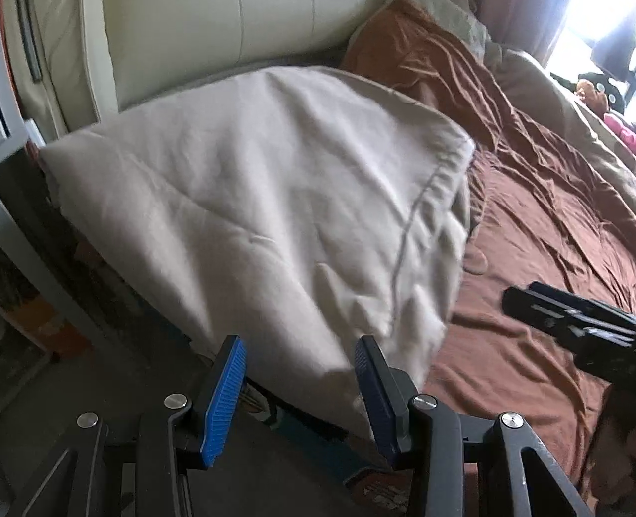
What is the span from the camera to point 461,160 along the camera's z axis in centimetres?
25.3

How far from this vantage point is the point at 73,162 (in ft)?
0.50

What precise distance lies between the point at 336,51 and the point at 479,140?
439mm

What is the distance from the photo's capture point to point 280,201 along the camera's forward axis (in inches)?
6.99

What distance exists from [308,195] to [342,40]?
0.73 metres

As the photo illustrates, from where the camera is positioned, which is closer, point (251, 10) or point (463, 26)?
point (251, 10)

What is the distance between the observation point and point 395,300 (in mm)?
157

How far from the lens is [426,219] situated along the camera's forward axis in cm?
20.4

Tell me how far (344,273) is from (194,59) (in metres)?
0.48

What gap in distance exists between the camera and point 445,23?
715mm

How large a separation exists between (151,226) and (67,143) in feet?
0.39

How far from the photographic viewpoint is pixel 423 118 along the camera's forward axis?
0.29 meters

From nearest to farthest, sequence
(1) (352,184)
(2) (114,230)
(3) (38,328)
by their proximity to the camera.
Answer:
(2) (114,230)
(1) (352,184)
(3) (38,328)

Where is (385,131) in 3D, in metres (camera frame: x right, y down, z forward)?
(0.064, -0.118, 0.265)

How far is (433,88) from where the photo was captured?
585 millimetres

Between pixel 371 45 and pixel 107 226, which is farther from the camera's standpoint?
pixel 371 45

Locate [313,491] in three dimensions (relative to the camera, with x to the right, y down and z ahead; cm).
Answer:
(0.0, 43.1, 44.9)

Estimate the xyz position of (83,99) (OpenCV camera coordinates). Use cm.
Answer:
(-27.8, -19.6, 25.3)

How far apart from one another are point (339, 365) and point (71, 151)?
0.22 meters

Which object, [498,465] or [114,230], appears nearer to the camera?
[498,465]

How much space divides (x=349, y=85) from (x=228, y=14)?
0.954ft

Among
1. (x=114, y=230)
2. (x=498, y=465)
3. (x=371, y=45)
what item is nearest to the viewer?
(x=498, y=465)

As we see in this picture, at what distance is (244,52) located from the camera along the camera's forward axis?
0.48 m
